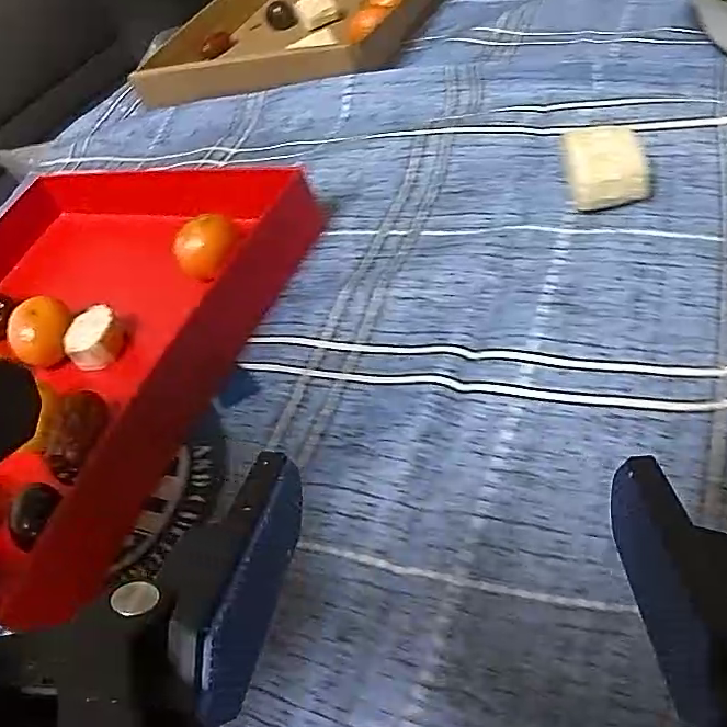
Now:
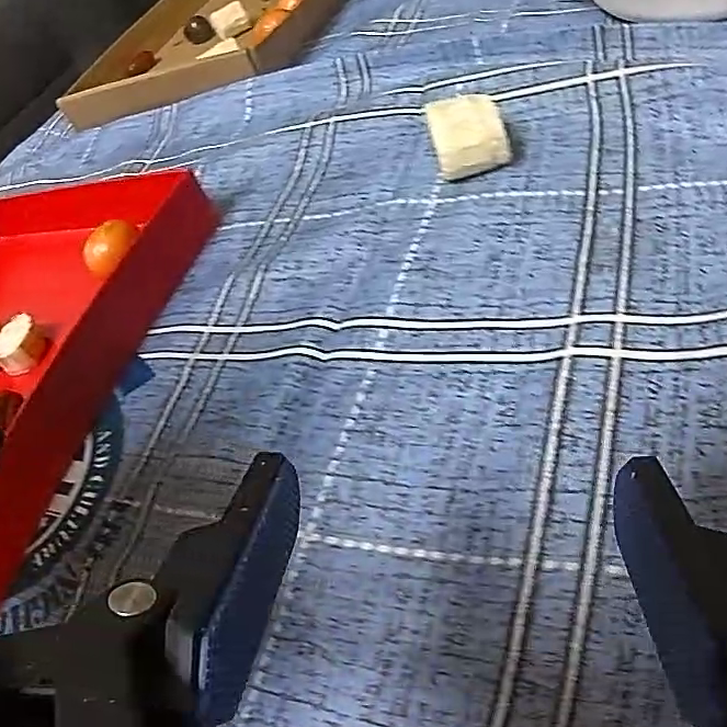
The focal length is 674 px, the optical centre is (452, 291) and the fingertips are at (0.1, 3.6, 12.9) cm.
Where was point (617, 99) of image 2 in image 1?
out of view
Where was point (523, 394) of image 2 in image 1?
[678, 444]
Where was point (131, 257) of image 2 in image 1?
[236, 258]
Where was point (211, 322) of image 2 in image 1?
[325, 337]
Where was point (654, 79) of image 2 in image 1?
out of view
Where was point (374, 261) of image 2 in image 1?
[509, 289]
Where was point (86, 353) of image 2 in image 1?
[186, 359]
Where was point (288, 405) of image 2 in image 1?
[425, 438]
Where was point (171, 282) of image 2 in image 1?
[275, 287]
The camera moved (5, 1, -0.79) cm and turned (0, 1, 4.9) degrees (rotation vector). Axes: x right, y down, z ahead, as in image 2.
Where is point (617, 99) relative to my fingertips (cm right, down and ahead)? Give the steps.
In image 1: out of view, so can't triangulate
Depth ≈ 29.9 cm
Right of the camera ≈ 7.7 cm
Down from the camera ≈ -9.0 cm
From the fingertips = (right, down, depth) - fingertips = (7.7, -9.0, 29.9) - (0.1, 3.6, 12.9) = (7.6, -12.6, 17.0) cm
Between the fingers? no
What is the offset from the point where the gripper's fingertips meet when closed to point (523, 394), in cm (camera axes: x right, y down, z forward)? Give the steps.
In image 1: (678, 444)
Lens distortion: too large to triangulate
Depth ≈ 21.2 cm
Right of the camera = (x - centre x) × depth / focal length = (523 - 452) × 21.2 / 674 = 2.2 cm
Down from the camera = (y - centre y) × depth / focal length = (394 - 291) × 21.2 / 674 = 3.2 cm
From the fingertips = (right, down, depth) - fingertips = (2.2, 3.2, 21.2) - (0.1, 3.6, 12.9) = (2.1, -0.4, 8.3) cm
Between the fingers? no
